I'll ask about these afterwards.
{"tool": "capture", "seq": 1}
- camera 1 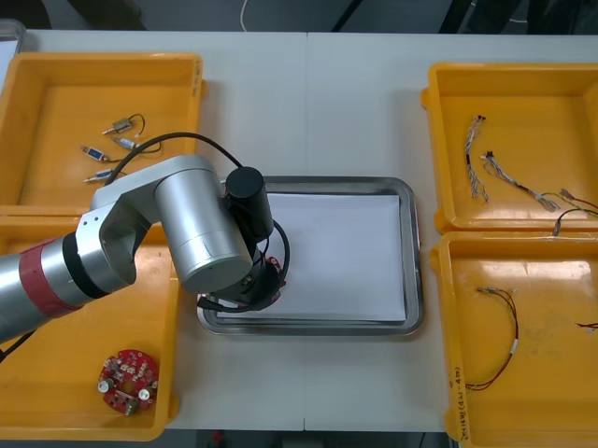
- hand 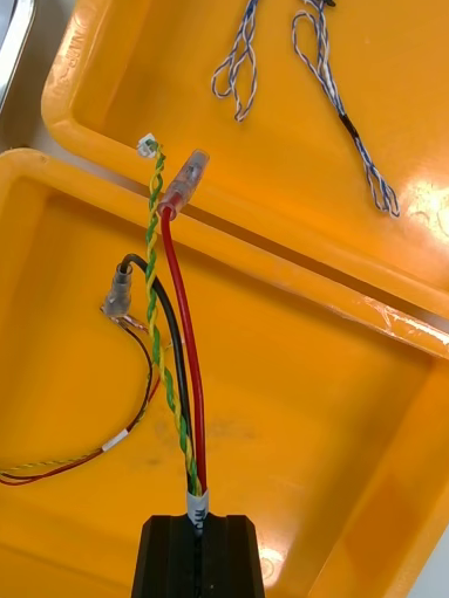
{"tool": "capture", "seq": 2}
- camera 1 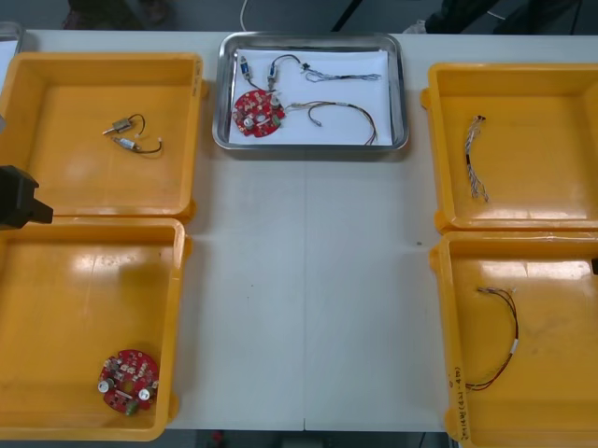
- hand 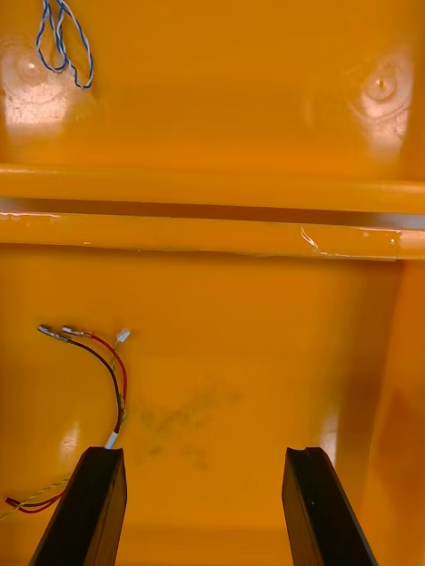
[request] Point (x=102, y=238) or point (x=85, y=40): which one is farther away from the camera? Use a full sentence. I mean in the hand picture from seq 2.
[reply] Between point (x=102, y=238) and point (x=85, y=40), the object deeper in the scene is point (x=85, y=40).
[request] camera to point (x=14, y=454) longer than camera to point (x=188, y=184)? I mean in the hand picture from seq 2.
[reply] yep
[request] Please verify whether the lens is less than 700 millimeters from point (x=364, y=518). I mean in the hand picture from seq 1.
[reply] yep
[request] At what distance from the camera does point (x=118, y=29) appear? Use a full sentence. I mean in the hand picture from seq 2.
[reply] The estimated depth of point (x=118, y=29) from the camera is 204 millimeters.
